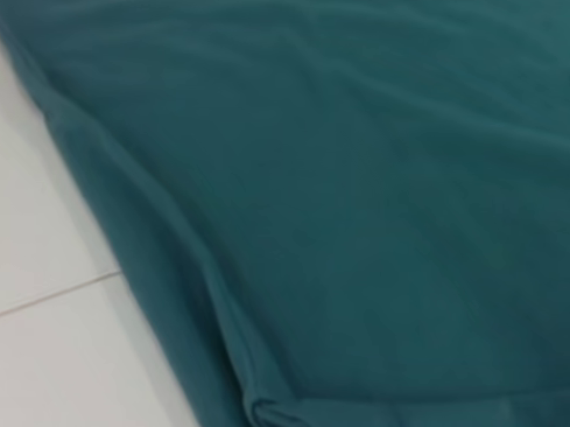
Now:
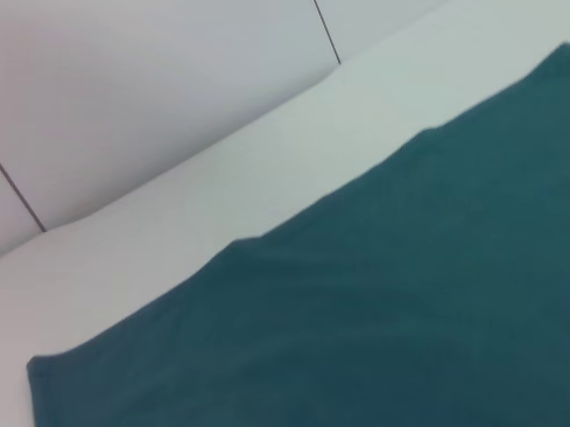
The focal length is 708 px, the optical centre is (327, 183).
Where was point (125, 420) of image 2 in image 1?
[88, 25]
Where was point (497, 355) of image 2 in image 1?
[485, 51]
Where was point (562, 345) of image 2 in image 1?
[550, 55]
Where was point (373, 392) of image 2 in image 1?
[357, 54]
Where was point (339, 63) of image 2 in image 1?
out of view
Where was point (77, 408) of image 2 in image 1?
[33, 5]
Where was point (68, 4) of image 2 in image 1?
out of view
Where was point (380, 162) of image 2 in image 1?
out of view
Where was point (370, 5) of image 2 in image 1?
out of view
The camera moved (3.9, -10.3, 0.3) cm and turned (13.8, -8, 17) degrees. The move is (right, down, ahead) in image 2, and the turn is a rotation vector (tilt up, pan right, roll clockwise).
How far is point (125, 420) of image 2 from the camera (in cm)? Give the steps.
In image 1: (88, 25)
Lens distortion: small
With the camera's turn undone = (88, 25) rotated by (-13.8, 8, -17) degrees = (186, 257)
Parallax in y = 257 − 420 = -163 px
Pixels from centre = 257 − 183 = 74 px
Depth = (focal length × move down − pixels from centre × move ahead) / parallax = (708 × (-10.3) − 74 × 0.3) / (-163) = (-7292.4 − 22.2) / (-163) = -7314.6 / (-163) = 44.9 cm
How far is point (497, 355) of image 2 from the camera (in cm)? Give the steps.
In image 1: (485, 51)
Lens distortion: small
With the camera's turn undone = (485, 51) rotated by (-13.8, 8, -17) degrees = (565, 163)
Parallax in y = 163 − 355 = -192 px
Pixels from centre = 163 − 183 = -20 px
Depth = (focal length × move down − pixels from centre × move ahead) / parallax = (708 × (-10.3) − (-20) × 0.3) / (-192) = (-7292.4 − (-6)) / (-192) = -7286.4 / (-192) = 37.9 cm
